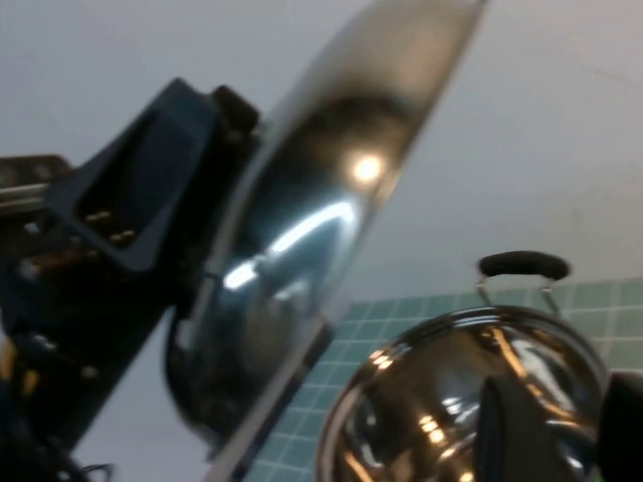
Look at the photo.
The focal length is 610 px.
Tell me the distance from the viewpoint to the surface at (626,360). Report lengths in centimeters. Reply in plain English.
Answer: It's about 56.9 cm away.
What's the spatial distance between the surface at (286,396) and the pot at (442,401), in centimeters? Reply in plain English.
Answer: Roughly 26.9 cm.
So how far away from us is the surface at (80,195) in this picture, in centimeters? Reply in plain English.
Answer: Roughly 21.8 cm.
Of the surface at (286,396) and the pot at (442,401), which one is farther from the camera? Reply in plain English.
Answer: That's the surface at (286,396).
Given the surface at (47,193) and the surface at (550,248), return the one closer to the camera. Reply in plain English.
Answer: The surface at (47,193) is closer.
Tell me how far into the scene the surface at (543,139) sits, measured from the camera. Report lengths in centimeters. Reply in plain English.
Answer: The surface at (543,139) sits about 61.7 cm away.
